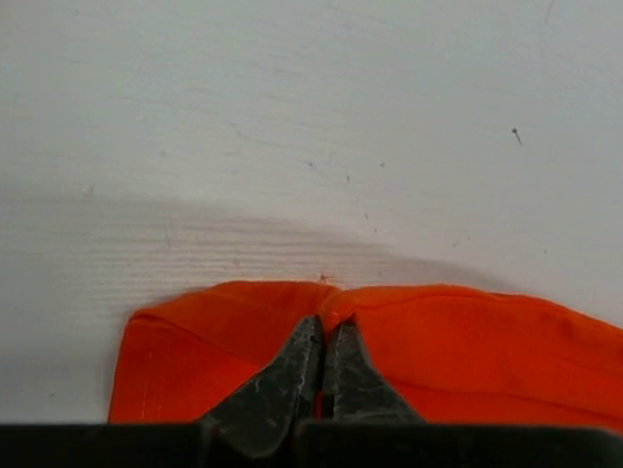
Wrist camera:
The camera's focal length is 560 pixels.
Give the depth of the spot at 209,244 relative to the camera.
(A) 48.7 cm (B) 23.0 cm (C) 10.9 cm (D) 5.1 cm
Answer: B
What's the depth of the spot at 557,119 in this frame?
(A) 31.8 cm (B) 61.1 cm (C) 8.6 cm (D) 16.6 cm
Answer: A
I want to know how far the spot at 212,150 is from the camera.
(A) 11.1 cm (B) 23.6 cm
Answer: B
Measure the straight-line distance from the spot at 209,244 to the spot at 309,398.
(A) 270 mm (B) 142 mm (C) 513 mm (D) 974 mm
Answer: B
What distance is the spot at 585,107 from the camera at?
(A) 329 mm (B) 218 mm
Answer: A
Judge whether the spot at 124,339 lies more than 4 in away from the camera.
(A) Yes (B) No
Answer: A
